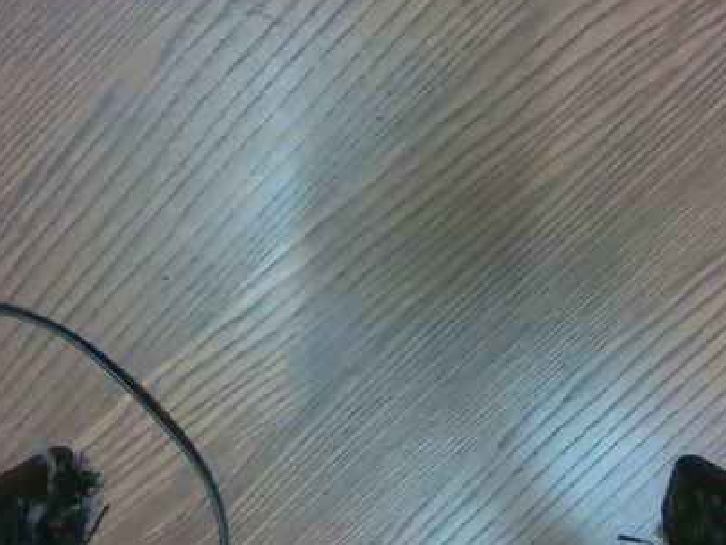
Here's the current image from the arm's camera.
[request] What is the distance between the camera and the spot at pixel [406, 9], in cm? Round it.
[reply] 29 cm.
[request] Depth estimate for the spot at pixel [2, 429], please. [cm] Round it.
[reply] It's about 34 cm away.
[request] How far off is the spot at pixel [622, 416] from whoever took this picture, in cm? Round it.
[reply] It's 33 cm away.
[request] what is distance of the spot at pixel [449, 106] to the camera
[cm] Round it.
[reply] Maybe 30 cm.
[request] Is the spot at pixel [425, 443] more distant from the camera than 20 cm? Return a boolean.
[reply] true
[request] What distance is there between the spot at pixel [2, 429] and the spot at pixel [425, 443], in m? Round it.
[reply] Approximately 0.24 m.
